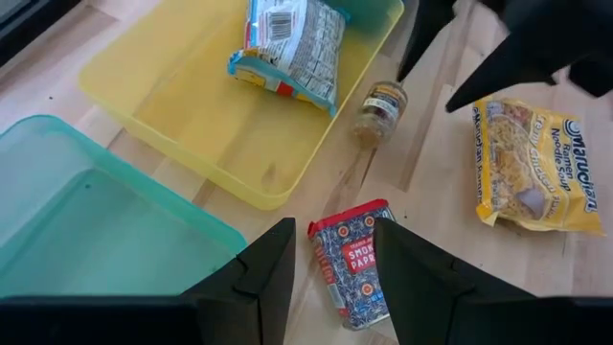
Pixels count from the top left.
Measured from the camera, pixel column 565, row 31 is 159 mm away.
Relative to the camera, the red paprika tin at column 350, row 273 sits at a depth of 225 mm.
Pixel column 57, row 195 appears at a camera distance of 258 mm.
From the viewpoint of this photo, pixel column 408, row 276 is 78 mm away.
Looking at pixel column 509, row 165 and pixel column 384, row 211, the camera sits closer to pixel column 384, row 211.
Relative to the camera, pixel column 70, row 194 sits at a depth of 260 mm.
